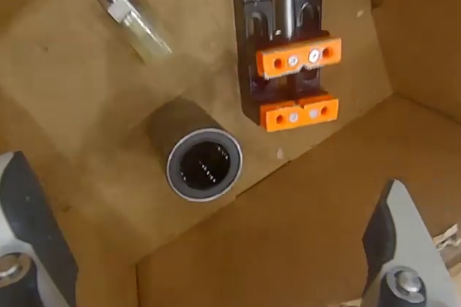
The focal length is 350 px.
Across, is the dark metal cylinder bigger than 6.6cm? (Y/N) N
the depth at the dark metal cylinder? 23.5cm
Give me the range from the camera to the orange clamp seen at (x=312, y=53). 23.1cm
